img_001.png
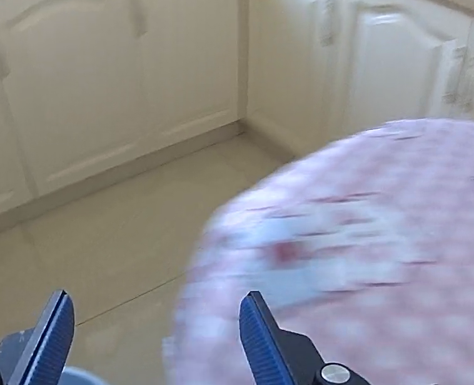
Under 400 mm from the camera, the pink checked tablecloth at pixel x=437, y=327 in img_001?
yes
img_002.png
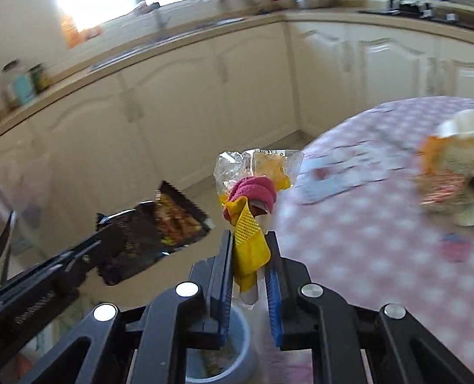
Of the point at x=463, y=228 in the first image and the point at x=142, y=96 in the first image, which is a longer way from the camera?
point at x=142, y=96 in the first image
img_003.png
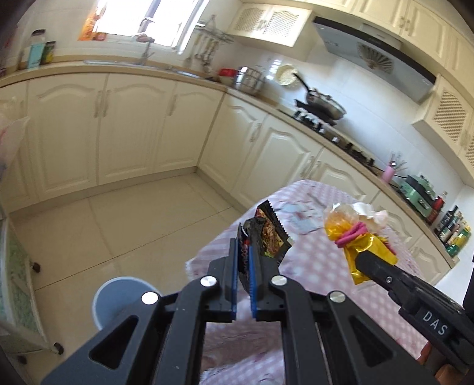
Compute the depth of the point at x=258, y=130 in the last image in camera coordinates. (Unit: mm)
1182
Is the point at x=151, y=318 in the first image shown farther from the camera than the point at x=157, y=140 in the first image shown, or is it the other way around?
point at x=157, y=140 in the first image shown
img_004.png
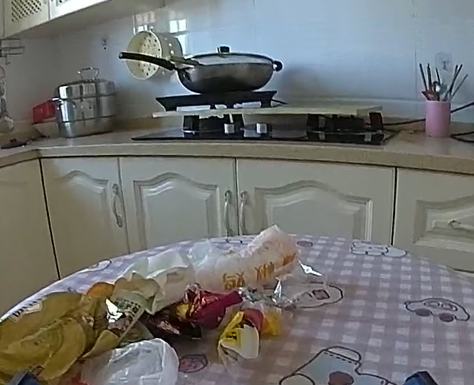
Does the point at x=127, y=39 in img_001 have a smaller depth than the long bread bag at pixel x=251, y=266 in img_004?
no
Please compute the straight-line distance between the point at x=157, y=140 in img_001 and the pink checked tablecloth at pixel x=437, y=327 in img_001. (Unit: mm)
1265
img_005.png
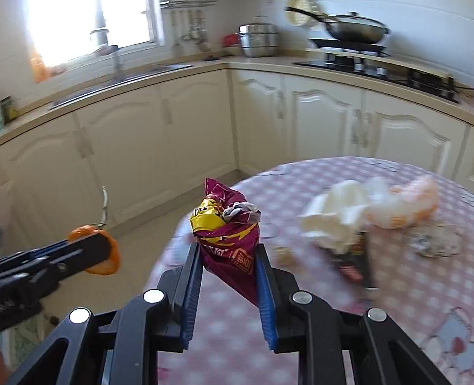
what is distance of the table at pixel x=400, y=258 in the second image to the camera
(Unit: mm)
171
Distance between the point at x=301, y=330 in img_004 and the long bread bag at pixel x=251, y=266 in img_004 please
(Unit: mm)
99
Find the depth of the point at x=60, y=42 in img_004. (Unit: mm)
2108
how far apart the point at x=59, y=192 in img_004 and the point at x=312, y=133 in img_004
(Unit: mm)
905
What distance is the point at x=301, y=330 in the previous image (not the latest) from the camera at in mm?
385
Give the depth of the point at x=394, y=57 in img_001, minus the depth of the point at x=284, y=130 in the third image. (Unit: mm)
-163
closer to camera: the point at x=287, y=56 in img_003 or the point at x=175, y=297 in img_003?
point at x=175, y=297 in img_003
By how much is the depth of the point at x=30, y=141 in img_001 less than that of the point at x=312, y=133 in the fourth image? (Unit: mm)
193
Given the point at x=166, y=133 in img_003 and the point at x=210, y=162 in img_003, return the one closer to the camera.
point at x=166, y=133 in img_003
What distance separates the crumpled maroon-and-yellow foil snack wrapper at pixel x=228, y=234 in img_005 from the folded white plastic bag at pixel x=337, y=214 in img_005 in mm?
157
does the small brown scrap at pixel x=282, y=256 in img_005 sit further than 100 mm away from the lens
yes
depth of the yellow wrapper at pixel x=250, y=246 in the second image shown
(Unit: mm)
99
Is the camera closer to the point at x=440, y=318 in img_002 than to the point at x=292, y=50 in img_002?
yes
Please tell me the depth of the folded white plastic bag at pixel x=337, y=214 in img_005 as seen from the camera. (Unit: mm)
231
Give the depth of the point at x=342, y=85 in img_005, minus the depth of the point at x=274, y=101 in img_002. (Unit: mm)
-559
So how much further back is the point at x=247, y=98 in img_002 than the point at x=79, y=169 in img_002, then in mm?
266
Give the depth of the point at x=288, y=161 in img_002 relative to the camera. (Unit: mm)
153
